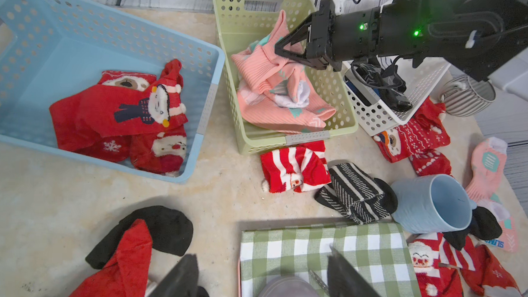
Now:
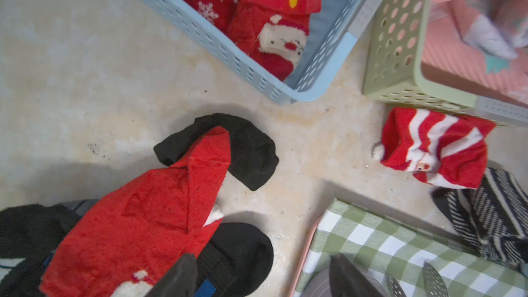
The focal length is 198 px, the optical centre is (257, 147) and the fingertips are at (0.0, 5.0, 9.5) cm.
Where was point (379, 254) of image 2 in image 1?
[296, 257]
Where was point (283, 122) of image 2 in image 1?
[191, 194]
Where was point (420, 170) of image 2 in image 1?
[295, 186]
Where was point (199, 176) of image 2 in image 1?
[128, 263]
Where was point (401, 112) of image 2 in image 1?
[264, 156]
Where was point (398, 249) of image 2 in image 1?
[307, 246]
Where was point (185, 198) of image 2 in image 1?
[121, 286]
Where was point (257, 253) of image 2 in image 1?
out of view
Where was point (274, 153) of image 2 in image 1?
[187, 219]
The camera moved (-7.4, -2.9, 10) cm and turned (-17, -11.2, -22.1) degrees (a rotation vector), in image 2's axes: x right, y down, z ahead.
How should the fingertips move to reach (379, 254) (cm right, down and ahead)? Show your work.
In image 1: (296, 257)
Lens distortion: small
Corrected for the turn = (296, 257) rotated by (17, 11.2, 22.1) degrees = (299, 206)
Shift in x = 299 − 379 = -80 px
Pixels from centre = 299 − 257 = 42 px
Depth = (focal length × move right − pixels from centre × move ahead) ÷ shift = (198 × (-7.4) − 42 × 10) ÷ (-80) = (-1465.2 − 420) ÷ (-80) = -1885.2 ÷ (-80) = 23.6 cm
Right of the camera ≈ 14.6 cm
Down from the camera ≈ 11.9 cm
From the fingertips = (right, down, depth) − fingertips = (14.6, 11.9, 23.6) − (0.0, 5.0, 9.5) = (14.6, 6.9, 14.1) cm
Between the fingers? no
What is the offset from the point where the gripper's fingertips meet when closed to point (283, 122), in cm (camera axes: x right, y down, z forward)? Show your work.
In image 1: (191, 194)
Lens distortion: small
Corrected for the turn = (191, 194) rotated by (17, 11.2, 22.1) degrees = (231, 115)
Shift in x = 231 − 283 = -52 px
Pixels from centre = 231 − 257 = -26 px
Depth = (focal length × move right − pixels from centre × move ahead) ÷ shift = (198 × (-7.4) − (-26) × 10) ÷ (-52) = (-1465.2 − (-260)) ÷ (-52) = -1205.2 ÷ (-52) = 23.2 cm
Right of the camera ≈ 3.1 cm
Down from the camera ≈ -2.7 cm
From the fingertips = (right, down, depth) − fingertips = (3.1, -2.7, 23.2) − (0.0, 5.0, 9.5) = (3.1, -7.7, 13.7) cm
Between the fingers? no
